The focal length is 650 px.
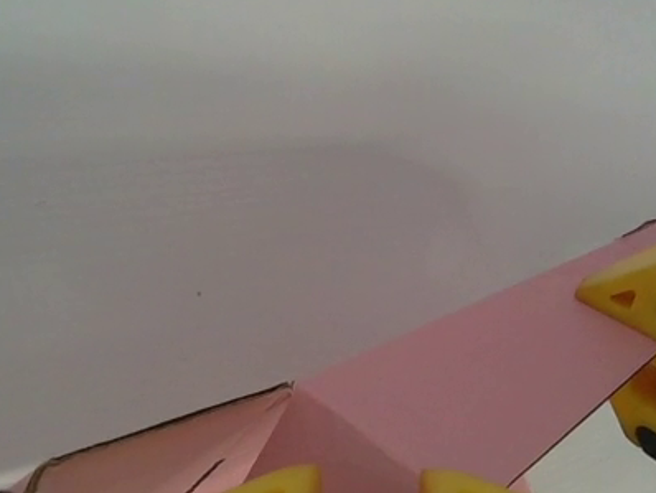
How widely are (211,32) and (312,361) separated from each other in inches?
5.91

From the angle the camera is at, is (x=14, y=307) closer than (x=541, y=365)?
No

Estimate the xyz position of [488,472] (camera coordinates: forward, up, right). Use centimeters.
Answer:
(10.2, -3.7, 2.6)

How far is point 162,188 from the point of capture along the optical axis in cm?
25.9

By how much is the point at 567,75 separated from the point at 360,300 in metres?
0.237

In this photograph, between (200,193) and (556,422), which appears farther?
(200,193)

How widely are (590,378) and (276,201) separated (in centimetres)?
17.5

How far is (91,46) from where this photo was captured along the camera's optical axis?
260mm

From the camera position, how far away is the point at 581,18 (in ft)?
1.459

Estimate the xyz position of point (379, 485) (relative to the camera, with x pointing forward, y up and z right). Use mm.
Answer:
(100, -37, 8)

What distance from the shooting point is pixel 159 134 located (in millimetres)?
264

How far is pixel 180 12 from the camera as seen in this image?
0.930 ft

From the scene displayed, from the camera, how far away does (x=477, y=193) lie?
346 millimetres

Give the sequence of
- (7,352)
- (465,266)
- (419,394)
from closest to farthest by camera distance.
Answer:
(419,394) → (7,352) → (465,266)

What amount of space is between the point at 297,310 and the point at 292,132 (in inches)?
3.22

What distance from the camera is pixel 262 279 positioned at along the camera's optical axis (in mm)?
270

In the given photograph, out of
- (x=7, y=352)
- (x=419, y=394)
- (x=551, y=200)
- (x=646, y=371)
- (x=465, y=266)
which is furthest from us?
(x=551, y=200)

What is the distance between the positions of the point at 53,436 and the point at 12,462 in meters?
0.014

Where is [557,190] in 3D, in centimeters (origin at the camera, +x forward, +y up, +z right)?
(38.2, 3.4, 13.9)

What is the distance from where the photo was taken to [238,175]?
277mm

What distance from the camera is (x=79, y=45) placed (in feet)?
0.844

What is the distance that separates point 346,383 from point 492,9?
344 millimetres

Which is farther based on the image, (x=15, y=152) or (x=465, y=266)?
(x=465, y=266)
